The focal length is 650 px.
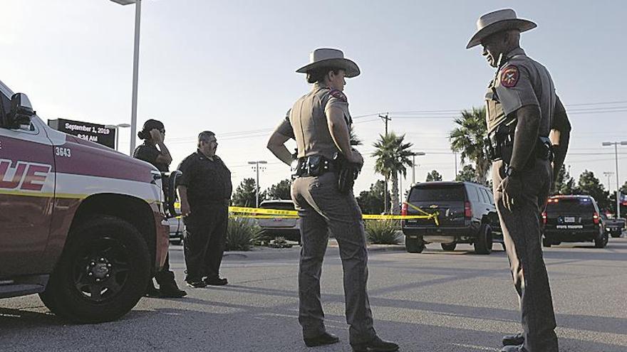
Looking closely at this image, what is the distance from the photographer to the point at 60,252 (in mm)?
5020

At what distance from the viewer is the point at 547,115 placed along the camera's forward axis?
4023mm

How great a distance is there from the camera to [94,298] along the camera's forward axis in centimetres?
532

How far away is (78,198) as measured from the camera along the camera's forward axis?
5156mm

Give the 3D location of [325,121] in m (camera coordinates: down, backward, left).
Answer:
(-0.38, -4.50, -0.08)

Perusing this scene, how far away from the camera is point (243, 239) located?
1525 cm

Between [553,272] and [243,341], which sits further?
[553,272]

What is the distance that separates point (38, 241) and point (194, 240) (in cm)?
325

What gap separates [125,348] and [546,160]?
2995 millimetres

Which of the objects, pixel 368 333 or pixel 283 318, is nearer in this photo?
pixel 368 333

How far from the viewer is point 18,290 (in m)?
4.65

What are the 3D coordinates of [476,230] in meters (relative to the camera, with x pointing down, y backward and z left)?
(1.29, -15.49, -3.87)

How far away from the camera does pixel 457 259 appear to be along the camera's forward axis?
13711mm

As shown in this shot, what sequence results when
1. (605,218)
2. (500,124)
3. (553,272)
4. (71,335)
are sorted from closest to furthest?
(500,124) < (71,335) < (553,272) < (605,218)

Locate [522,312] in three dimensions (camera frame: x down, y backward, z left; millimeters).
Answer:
(809, -3848, -1236)

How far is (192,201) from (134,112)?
509 inches

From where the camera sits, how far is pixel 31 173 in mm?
4762

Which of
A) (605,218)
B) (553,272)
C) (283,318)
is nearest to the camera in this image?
(283,318)

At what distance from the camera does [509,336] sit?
447cm

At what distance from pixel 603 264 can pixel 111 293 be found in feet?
32.5

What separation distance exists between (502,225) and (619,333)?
5.83ft

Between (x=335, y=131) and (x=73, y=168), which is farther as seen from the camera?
(x=73, y=168)

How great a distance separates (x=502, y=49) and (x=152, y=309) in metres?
3.93
